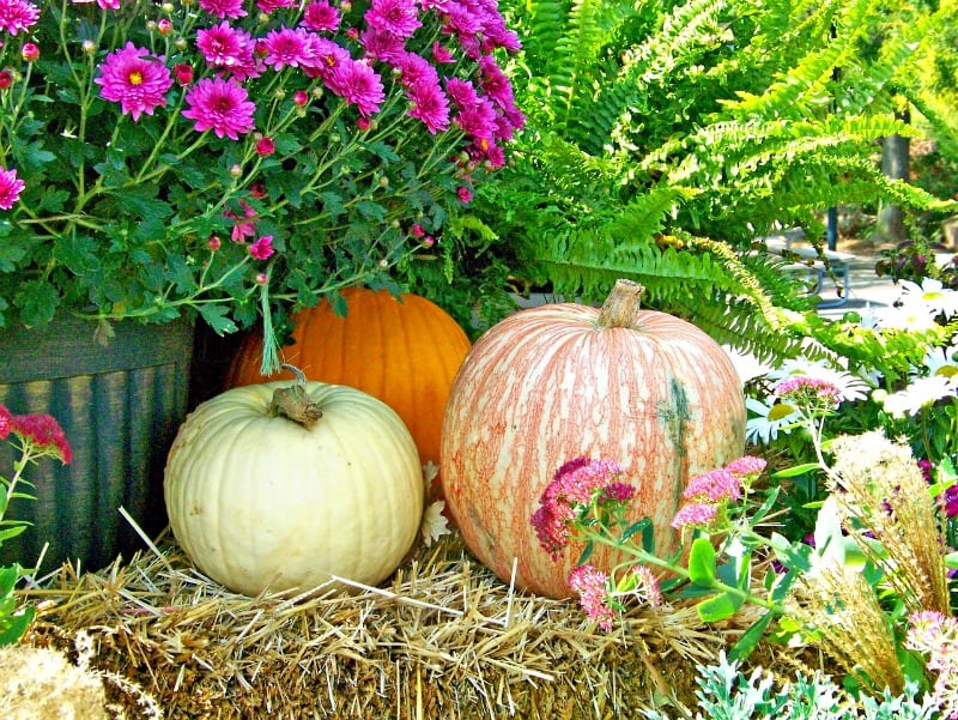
Measure the width of the white pumpkin @ [293, 490] from the image. Use feet. Format: JSON
Answer: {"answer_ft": 0.8}
Measure the width of the pink striped pumpkin @ [582, 415] from the image. Use feet. Format: JSON
Answer: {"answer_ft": 0.9}
Sanity check: how long is the white daisy flower @ [824, 374] really in feet? Format: JSON
Answer: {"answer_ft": 0.3}
Checking: how far is the white pumpkin @ [293, 490] from my camera right now in feet? Format: JSON
Answer: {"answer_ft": 4.3}
